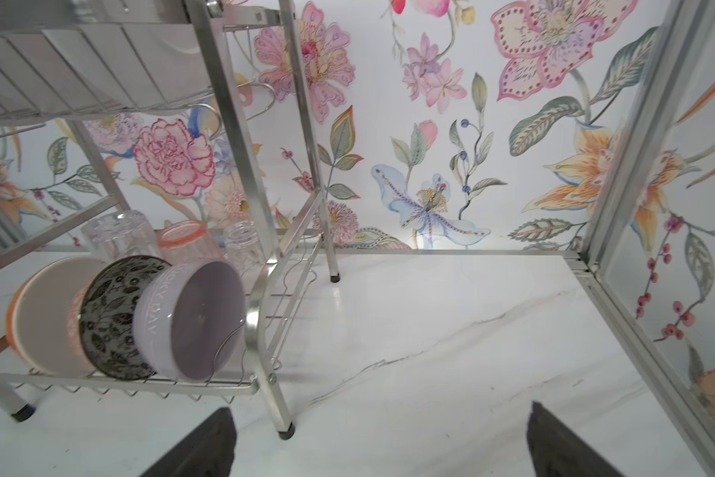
Prompt: Which way should the camera pan to bring the dish rack at (x=43, y=99) to the middle of the frame: right or left?
Response: left

Prompt: To slide the dish rack at (x=43, y=99) toward the centre of the photo, which side of it should you push on, right or left?
Response: left

